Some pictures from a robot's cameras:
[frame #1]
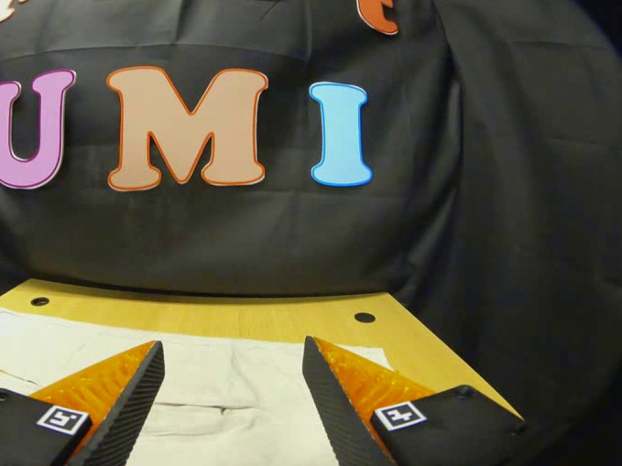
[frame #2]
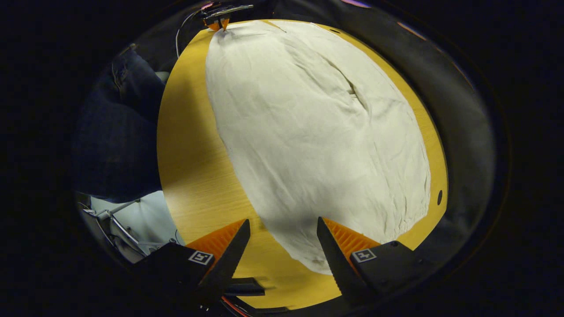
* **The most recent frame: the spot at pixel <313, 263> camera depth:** 15 centimeters
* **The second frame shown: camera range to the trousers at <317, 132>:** 17 centimeters
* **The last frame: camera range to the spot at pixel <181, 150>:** 16 centimeters
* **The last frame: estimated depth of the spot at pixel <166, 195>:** 15 centimeters
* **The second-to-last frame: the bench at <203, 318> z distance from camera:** 60 centimeters
